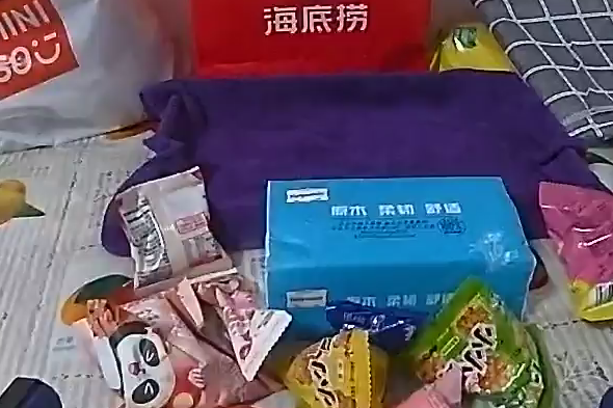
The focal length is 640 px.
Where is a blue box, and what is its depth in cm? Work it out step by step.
Pixel: (374, 242)
Opposite edges: (265, 259), (531, 251)
Apparent size = sqrt((531 - 265)^2 + (259 - 251)^2) = 266 px
Physical size ≈ 15.3 cm
Depth = focal length * physical size / apparent size = 640 * 15.3 / 266 = 36.8 cm
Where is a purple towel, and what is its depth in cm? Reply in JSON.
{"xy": [247, 134], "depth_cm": 57.2}
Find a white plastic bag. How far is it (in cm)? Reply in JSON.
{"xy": [10, 7], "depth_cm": 47.8}
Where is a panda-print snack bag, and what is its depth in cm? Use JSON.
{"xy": [166, 378], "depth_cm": 30.5}
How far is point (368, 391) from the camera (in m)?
0.290
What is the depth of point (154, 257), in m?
0.398
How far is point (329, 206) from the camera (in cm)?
38.5
